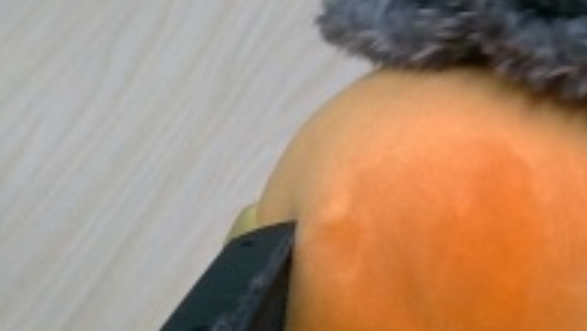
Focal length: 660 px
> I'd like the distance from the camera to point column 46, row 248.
11 in
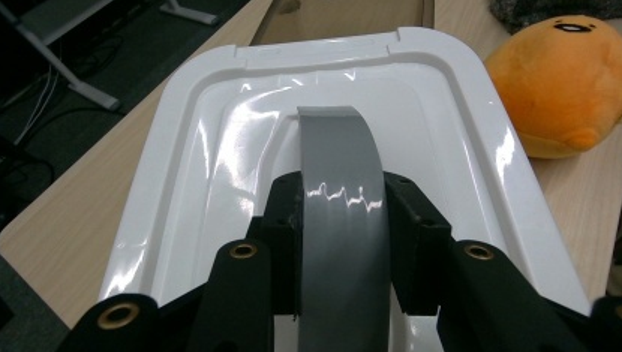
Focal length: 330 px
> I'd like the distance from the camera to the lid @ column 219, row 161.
8 in
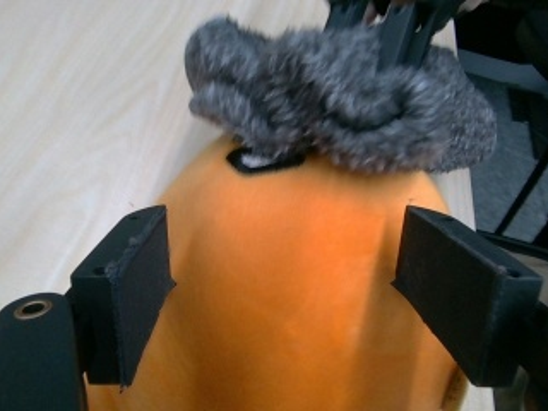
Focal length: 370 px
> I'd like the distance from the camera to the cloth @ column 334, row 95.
4 in
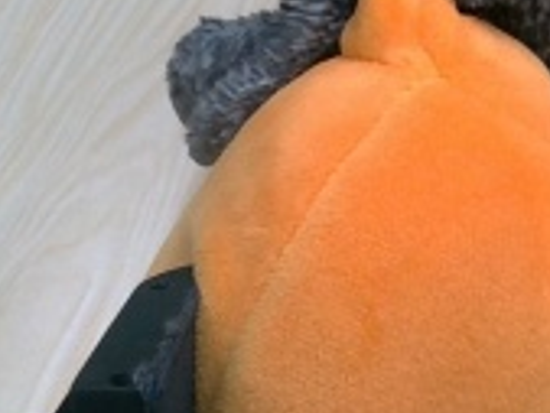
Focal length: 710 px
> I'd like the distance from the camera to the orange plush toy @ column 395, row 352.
3 in
